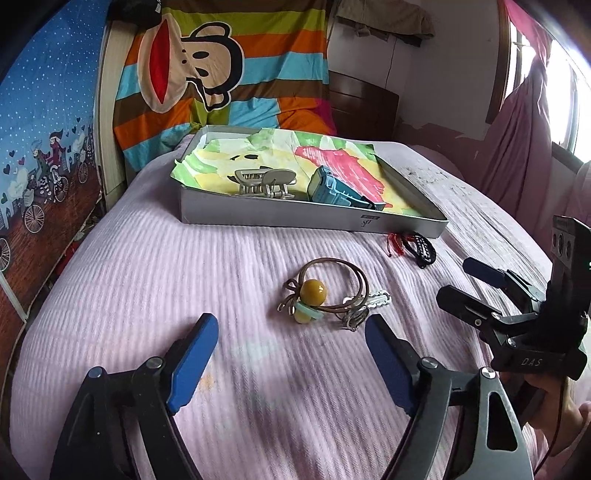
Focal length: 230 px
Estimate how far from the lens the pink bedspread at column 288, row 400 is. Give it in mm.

100 millimetres

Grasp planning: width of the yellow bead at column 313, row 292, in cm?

1.7 centimetres

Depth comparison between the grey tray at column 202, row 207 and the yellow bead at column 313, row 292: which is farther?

The grey tray

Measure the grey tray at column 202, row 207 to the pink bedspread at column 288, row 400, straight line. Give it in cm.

15.2 centimetres

